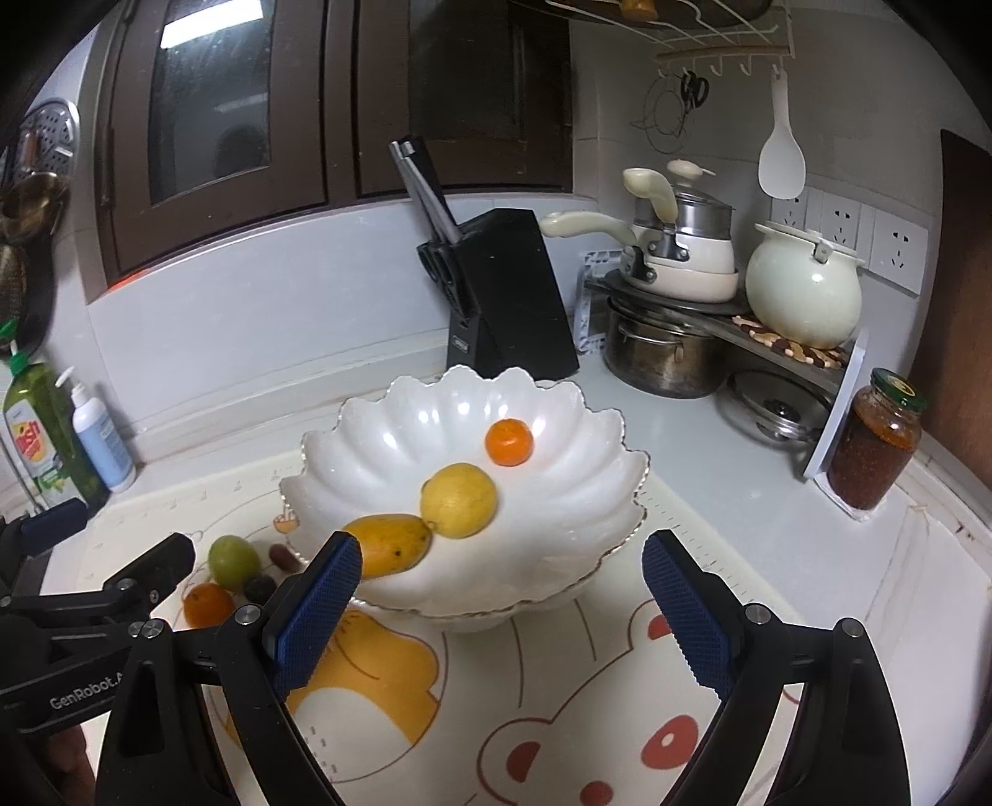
Question: If the round yellow fruit at pixel x=459, y=499 slid into the cream kettle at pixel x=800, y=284, which way would the cream kettle get knocked from the camera's view, left or right?
(A) left
(B) right
Answer: B

Question: Suppose a robot drags the cream kettle a little to the right. Relative to the image, is that away from the centre or toward the centre?
(A) away from the centre
(B) toward the centre
Answer: A

Question: If a gradient fades the image to black at its bottom edge, which of the round yellow fruit at pixel x=459, y=499 or the cream kettle would be dimmed more?
(A) the round yellow fruit
(B) the cream kettle
Answer: A

Question: If a ripple spread out evenly in all directions from the camera, which object would it pass second, the black knife block at pixel x=511, y=320 or the round yellow fruit at pixel x=459, y=499?
(A) the black knife block
(B) the round yellow fruit
Answer: A

Question: If the image is read out row by row starting from the top, is the round yellow fruit at pixel x=459, y=499 reached after the cream kettle?
(A) no
(B) yes
Answer: B

